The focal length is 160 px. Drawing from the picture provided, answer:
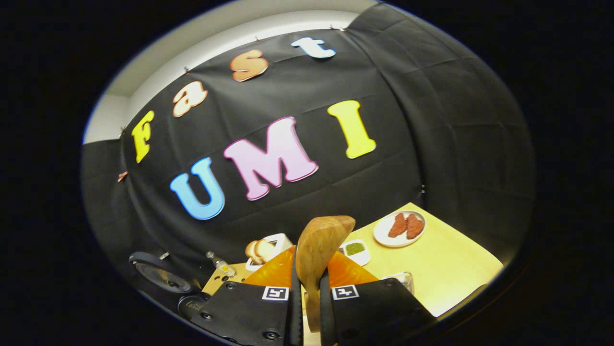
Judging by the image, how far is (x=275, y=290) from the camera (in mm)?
61

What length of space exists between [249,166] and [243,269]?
59.8 cm

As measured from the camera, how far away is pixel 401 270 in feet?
1.008

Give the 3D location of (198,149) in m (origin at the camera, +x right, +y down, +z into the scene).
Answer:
(-0.533, -0.151, 0.596)

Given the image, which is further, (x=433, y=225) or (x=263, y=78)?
(x=263, y=78)

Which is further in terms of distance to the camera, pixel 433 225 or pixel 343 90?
pixel 343 90

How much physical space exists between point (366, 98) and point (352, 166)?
0.427 meters

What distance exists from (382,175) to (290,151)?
468 millimetres

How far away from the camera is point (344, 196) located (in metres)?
0.705

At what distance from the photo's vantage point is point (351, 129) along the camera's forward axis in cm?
67.6

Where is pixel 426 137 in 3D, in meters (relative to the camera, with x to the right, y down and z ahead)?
(0.653, -0.243, 0.635)

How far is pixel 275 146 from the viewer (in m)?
0.646

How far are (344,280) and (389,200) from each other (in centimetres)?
78.8

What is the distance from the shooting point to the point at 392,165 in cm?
71.9

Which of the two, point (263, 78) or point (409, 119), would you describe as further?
point (409, 119)

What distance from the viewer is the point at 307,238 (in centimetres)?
8.2

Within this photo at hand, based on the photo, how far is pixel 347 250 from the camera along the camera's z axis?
0.508 m
